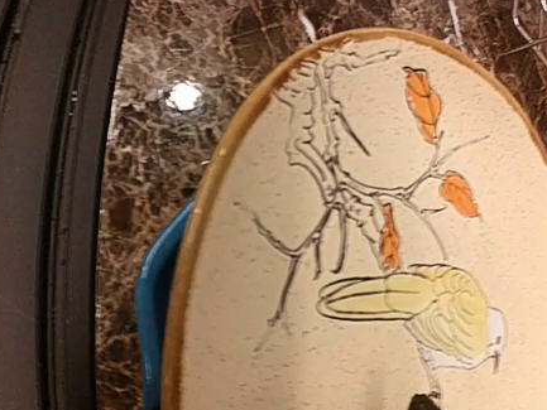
Operator: Could you estimate how far the spot at pixel x=173, y=130 is from the camera?
Robot: 154 millimetres
Operator: Find the depth of the spot at pixel x=163, y=42.
Robot: 157 millimetres
Operator: hey which is further back, the spot at pixel x=527, y=163 or the spot at pixel x=24, y=357
Robot: the spot at pixel x=527, y=163
Operator: How far is the spot at pixel x=78, y=371 from where the picture was taken?
Robot: 126 millimetres
Operator: Give me the depth of the spot at pixel x=153, y=199.
Robot: 147 millimetres
Operator: Along the viewing direction, how far away is the spot at pixel x=521, y=186?
Robot: 154 millimetres
Operator: Distance from the spot at pixel x=163, y=42 to the spot at pixel x=173, y=130?
Robot: 37 millimetres
